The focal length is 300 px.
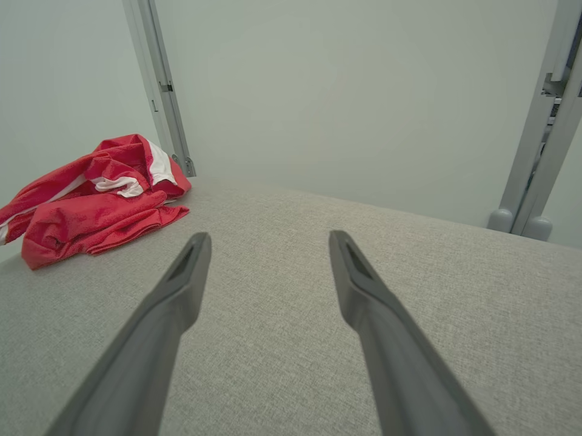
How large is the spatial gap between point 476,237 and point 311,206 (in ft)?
0.661

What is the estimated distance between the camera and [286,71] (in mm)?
762

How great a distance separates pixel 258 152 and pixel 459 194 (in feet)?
1.793

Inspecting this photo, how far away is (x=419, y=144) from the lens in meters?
0.689

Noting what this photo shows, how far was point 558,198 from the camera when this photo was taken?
60.0 cm

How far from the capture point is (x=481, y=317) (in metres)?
0.250

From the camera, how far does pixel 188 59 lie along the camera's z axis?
0.897 metres

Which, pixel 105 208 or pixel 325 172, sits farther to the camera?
pixel 325 172

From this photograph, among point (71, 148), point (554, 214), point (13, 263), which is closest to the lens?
point (13, 263)

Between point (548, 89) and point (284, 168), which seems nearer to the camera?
point (548, 89)

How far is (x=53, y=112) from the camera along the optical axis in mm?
661

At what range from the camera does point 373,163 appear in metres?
0.761

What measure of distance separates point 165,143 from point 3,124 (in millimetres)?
463

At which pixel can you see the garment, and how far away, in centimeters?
(90, 203), 36.9 centimeters

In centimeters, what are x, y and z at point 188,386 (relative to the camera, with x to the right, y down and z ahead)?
(-7.4, 12.3, 21.0)

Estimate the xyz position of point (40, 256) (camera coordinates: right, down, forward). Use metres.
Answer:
(-0.298, 0.046, 0.324)

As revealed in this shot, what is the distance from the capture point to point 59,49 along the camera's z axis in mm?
644

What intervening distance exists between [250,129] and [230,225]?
0.582 meters
